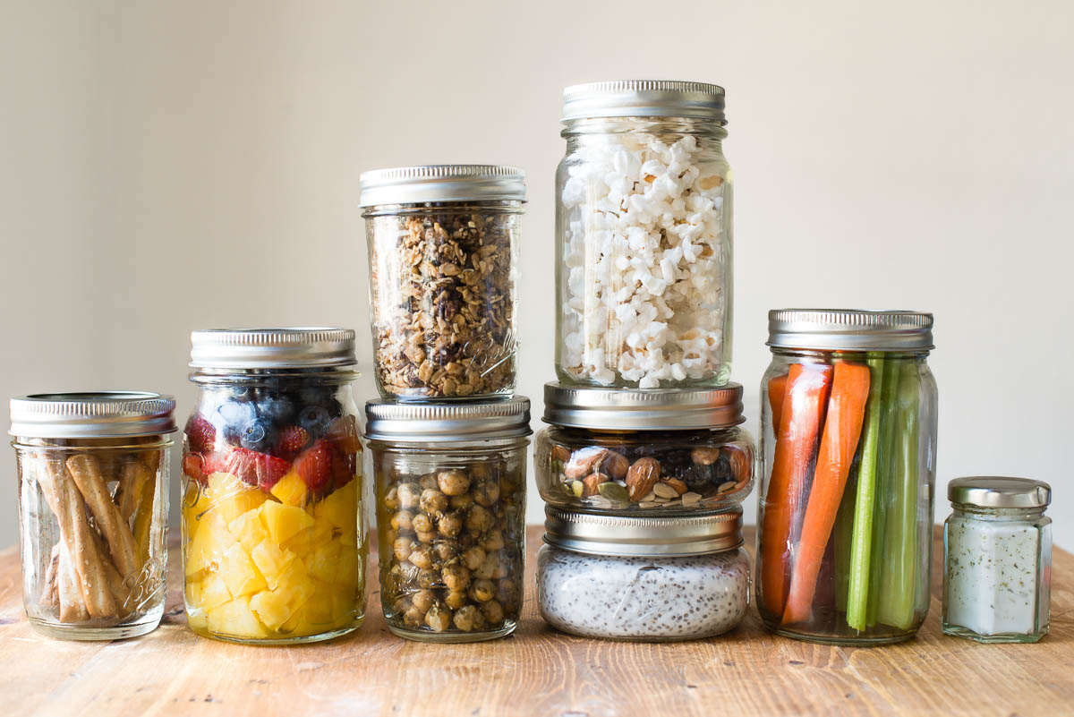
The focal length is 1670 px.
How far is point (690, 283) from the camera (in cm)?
72.7
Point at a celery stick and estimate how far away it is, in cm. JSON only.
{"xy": [864, 501], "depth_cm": 71.6}
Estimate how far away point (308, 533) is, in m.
0.71
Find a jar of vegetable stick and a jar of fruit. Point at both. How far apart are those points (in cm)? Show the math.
Jar of vegetable stick: at (847, 477), depth ≈ 71.8 cm
Jar of fruit: at (273, 487), depth ≈ 70.9 cm
Gap across the image ≈ 24.6 cm
Depth gap = 71.8 - 70.9 = 0.9 cm
Total distance = sqrt(gap across the image^2 + depth gap^2) = sqrt(24.6^2 + 0.9^2) = 24.6 cm
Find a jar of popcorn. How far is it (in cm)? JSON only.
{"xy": [644, 237], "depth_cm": 72.2}
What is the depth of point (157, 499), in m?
0.74
